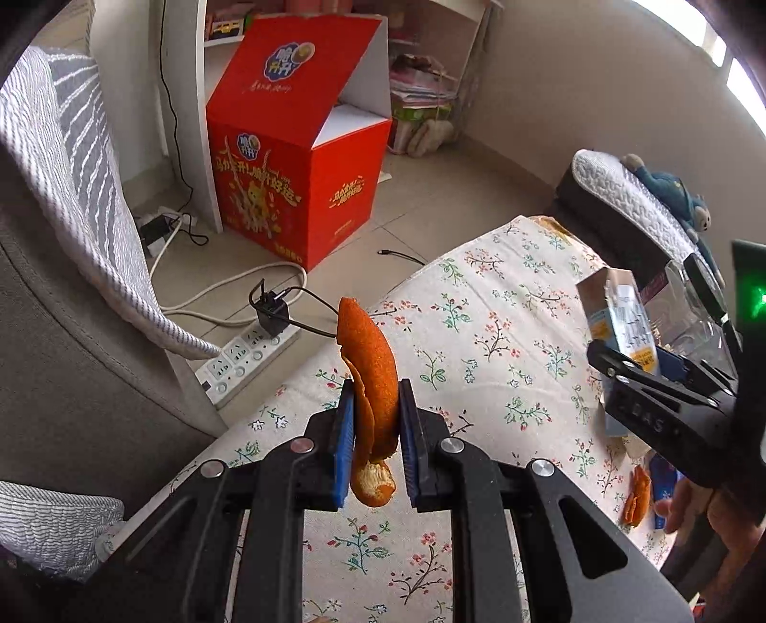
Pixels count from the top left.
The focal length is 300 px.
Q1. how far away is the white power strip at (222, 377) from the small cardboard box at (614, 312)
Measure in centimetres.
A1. 50

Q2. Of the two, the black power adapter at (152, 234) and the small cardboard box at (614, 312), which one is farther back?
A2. black power adapter

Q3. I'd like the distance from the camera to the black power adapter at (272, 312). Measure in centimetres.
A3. 43

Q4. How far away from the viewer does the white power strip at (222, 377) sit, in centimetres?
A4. 42

